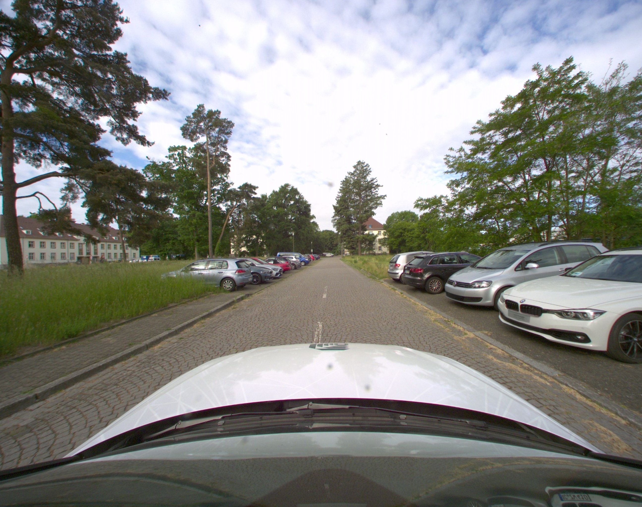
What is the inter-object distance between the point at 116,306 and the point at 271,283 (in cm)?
780

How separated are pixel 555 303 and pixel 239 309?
23.3 ft

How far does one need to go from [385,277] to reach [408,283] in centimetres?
508

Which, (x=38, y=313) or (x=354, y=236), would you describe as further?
(x=354, y=236)

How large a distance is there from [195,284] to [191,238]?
52.4 meters

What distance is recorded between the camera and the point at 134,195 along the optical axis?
1181cm

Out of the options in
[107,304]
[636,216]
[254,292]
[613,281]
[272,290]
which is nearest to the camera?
[613,281]

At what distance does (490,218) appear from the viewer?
534 inches

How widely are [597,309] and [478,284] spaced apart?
2735mm

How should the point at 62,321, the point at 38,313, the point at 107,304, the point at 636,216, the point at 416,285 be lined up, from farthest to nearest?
the point at 636,216
the point at 416,285
the point at 107,304
the point at 62,321
the point at 38,313

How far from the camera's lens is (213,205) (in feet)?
193

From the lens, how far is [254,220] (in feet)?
231

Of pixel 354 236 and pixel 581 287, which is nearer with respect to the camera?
pixel 581 287

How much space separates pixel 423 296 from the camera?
322 inches

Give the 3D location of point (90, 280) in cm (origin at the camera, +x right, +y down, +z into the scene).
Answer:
(-582, 69, 594)

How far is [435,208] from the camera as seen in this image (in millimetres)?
14913

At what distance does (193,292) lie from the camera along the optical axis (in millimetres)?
8427

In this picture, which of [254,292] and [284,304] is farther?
[254,292]

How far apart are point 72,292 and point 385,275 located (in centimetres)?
1293

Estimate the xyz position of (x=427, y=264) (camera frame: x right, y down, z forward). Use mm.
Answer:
(3621, 427, 8519)

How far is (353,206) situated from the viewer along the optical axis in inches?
2881

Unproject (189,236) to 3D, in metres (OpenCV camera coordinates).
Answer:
(-31.11, -3.51, 54.92)

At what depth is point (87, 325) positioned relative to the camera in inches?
186
